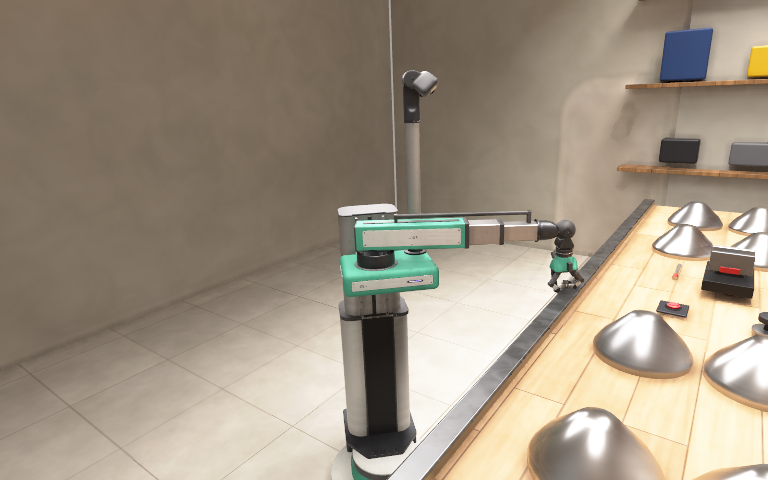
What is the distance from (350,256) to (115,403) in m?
1.86

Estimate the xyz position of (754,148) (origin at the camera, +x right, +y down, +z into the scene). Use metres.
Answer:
(2.860, -0.706, 3.662)

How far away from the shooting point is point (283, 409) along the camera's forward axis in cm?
260.7

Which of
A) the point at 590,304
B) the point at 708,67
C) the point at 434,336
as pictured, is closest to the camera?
the point at 590,304

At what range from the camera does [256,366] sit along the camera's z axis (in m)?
3.04

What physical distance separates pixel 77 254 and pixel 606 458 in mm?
3616

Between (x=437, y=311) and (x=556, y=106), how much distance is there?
2.40 metres

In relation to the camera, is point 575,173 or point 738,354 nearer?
point 738,354

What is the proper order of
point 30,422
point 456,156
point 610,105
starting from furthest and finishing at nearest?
point 456,156, point 610,105, point 30,422

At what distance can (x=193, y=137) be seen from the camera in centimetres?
396.2

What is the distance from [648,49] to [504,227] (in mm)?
3349

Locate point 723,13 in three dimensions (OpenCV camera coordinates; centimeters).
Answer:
(259.6, -173.2, 362.8)

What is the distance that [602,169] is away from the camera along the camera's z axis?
4.48 metres

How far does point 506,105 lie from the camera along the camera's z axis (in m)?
4.87

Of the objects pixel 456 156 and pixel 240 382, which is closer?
pixel 240 382

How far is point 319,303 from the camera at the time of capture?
12.899ft

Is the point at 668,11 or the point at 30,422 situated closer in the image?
the point at 30,422

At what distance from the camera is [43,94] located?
10.103ft

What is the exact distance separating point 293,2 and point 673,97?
11.632 feet

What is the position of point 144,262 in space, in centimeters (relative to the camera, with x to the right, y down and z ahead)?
(-190.8, 17.9, 377.9)

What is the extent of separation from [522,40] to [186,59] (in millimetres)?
3079

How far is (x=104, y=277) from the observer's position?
11.647 feet

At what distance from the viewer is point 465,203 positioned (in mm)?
5444
